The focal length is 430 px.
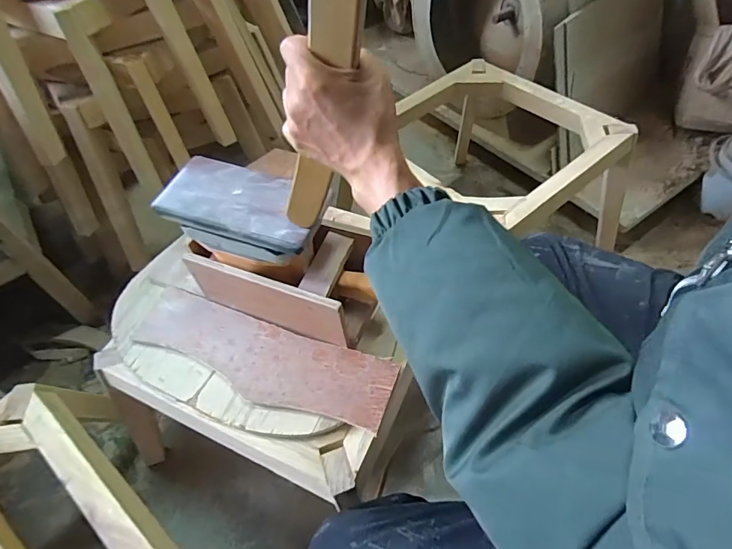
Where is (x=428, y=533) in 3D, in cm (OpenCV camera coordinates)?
(6.2, 25.6, 42.5)

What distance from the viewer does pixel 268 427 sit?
57.8 cm

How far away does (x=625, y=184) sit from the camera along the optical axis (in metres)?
1.192

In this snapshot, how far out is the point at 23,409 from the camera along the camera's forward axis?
2.119 feet

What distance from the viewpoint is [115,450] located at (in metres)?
1.007

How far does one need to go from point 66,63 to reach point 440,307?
0.963 meters

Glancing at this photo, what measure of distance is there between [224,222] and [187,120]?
1.915 ft

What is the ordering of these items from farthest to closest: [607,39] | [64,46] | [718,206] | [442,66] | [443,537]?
[442,66], [607,39], [718,206], [64,46], [443,537]

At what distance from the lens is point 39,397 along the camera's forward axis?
651 mm

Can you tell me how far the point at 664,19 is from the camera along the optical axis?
134.1 cm

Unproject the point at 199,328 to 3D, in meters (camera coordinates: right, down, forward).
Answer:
(-0.255, 0.082, 0.662)

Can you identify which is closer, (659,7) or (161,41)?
(161,41)

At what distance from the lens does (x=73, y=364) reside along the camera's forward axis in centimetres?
114.0

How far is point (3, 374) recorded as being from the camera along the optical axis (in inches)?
44.21

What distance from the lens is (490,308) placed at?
25.6 cm

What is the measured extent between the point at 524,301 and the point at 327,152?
209 mm

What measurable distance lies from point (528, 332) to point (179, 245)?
711 mm

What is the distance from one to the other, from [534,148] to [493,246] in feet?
3.910

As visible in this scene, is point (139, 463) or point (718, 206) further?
point (718, 206)

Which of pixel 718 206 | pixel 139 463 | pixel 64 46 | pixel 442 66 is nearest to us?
pixel 64 46

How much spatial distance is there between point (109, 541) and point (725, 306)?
26.08 inches

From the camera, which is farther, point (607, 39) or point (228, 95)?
point (607, 39)

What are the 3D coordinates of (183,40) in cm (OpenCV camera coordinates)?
(-36.0, -46.0, 84.9)
